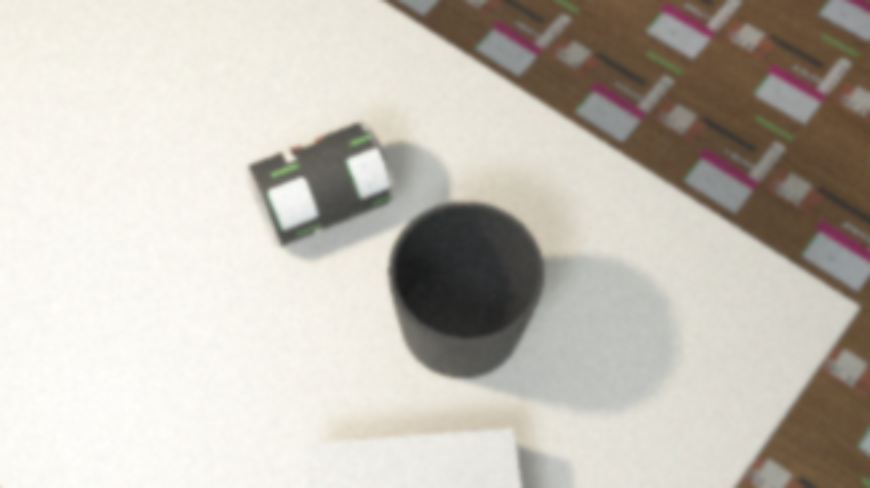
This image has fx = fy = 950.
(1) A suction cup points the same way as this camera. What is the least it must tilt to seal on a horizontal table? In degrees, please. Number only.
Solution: 25
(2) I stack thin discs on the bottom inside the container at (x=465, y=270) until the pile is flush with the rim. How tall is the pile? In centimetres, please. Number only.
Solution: 9.8
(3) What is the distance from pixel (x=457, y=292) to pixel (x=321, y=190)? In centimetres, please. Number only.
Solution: 14.0
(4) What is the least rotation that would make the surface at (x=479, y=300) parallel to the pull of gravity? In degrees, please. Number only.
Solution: 90
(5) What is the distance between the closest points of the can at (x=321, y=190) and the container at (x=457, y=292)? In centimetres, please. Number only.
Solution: 5.7
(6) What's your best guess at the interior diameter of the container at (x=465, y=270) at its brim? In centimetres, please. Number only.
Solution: 10.4
